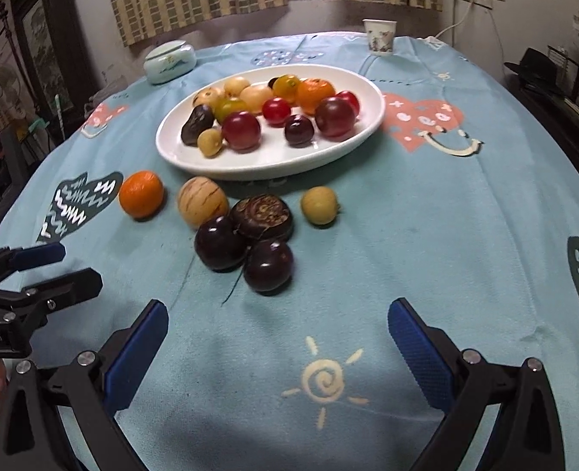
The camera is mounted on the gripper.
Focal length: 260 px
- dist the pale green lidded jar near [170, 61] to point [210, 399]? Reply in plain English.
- They're about 0.641 metres apart.
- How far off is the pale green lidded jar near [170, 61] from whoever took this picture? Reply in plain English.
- Roughly 0.465 metres.
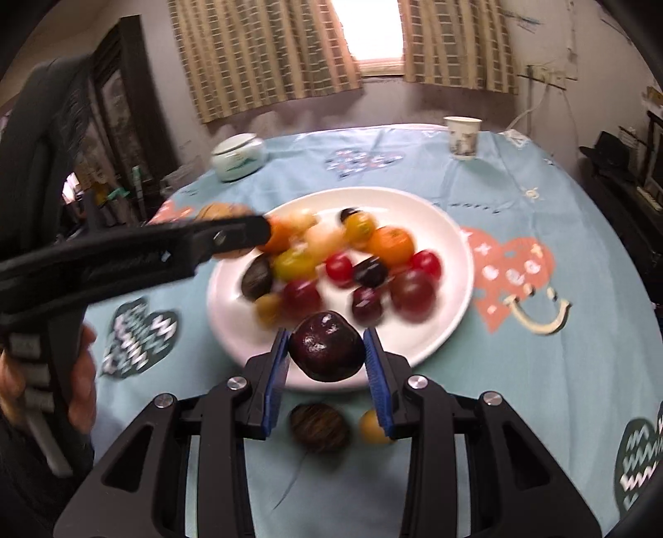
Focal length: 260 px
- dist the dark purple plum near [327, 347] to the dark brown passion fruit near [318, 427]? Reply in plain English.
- They're about 0.079 metres apart.
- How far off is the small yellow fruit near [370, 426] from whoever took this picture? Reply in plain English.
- Roughly 0.139 metres.
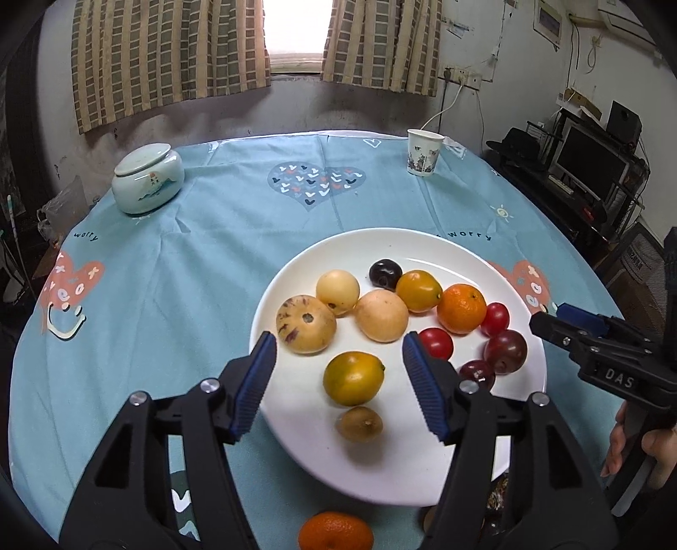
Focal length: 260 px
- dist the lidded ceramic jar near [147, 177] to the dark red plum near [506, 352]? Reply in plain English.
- They're about 0.486 metres apart.
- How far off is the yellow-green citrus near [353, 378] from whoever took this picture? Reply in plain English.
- Roughly 0.155 metres.
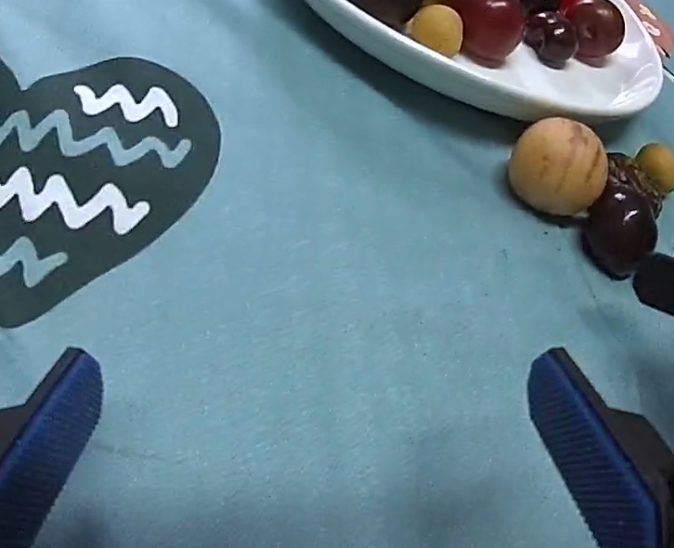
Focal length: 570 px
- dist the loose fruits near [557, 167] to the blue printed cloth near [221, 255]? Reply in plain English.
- They're about 0.132 metres apart.
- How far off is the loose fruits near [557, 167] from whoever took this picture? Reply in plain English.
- Roughly 0.210 metres.
